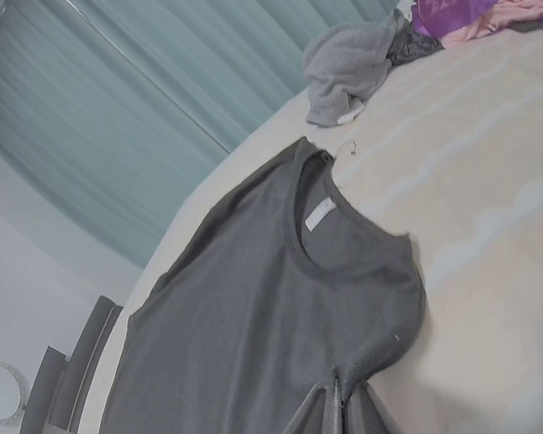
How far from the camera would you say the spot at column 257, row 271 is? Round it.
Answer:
22 cm
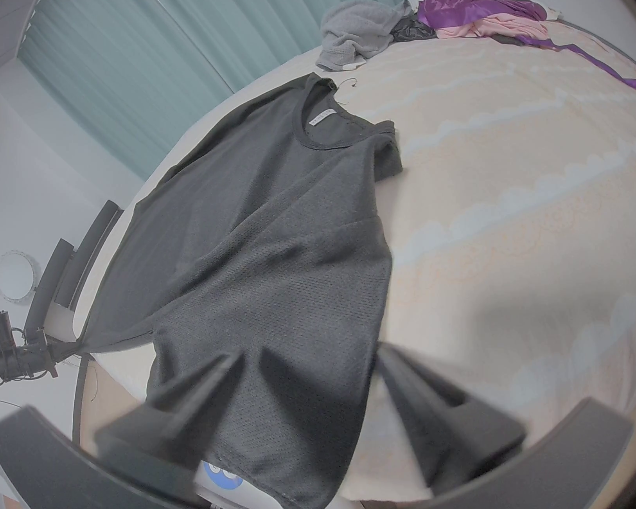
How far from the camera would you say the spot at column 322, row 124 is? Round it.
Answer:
19 cm
